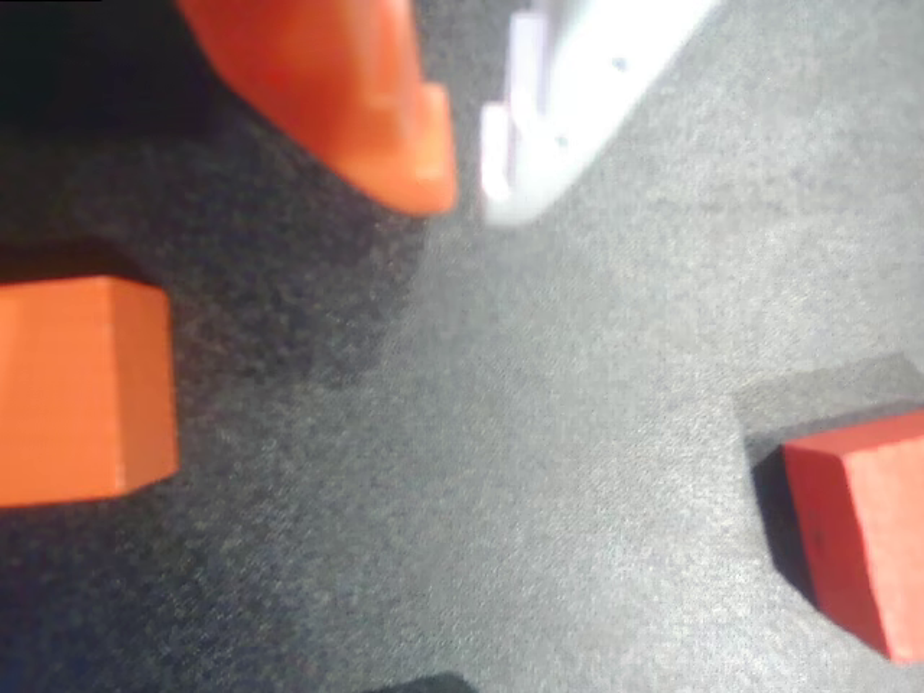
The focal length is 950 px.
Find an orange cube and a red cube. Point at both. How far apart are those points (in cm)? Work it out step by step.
Orange cube: at (80, 390), depth: about 12.6 cm
Red cube: at (866, 520), depth: about 12.6 cm
Offset across the image: about 10.9 cm
Depth offset = 12.6 - 12.6 = 0.0 cm
Distance = sqrt(offset across the image^2 + depth offset^2) = sqrt(10.9^2 + 0.0^2) = 10.9 cm
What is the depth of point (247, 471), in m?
0.154
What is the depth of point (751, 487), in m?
0.154
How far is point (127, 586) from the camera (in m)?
0.152
